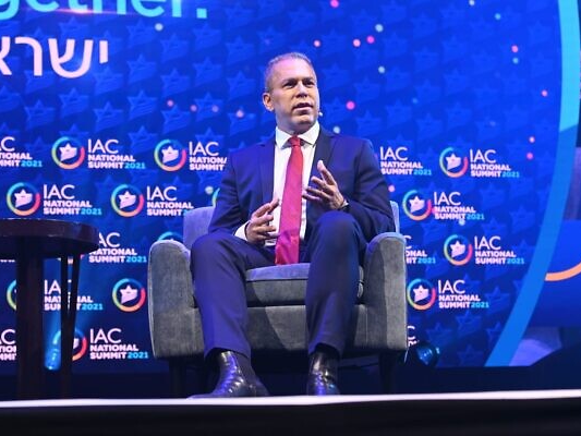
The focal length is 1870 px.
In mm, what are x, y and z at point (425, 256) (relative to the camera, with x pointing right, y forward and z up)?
(639, 8865, -183)

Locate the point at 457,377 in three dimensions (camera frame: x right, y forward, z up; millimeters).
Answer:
(772, 8679, -739)

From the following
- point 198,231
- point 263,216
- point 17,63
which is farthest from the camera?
point 17,63

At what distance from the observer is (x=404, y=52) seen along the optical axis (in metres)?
9.04

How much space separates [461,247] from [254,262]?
3127 mm

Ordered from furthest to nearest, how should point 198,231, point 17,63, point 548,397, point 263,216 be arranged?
point 17,63
point 198,231
point 263,216
point 548,397

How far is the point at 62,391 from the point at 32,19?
266 cm

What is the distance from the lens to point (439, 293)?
8.84 m

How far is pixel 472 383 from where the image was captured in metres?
8.70

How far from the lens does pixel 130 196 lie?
8.52m

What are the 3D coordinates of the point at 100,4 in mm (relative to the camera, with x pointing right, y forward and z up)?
(-876, 8641, 984)

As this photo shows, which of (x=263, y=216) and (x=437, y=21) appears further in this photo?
(x=437, y=21)

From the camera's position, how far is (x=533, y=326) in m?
8.90

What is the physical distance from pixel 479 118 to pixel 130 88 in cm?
171

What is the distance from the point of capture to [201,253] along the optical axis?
18.2 ft

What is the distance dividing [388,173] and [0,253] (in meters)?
2.91

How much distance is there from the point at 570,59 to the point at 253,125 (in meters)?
1.66

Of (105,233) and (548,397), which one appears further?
(105,233)

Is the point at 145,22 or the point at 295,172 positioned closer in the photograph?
the point at 295,172

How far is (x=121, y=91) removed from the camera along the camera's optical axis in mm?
8634

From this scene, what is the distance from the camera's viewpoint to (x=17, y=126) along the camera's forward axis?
8357 mm

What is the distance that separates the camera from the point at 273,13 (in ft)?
29.0

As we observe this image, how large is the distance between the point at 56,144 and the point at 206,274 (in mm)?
3102
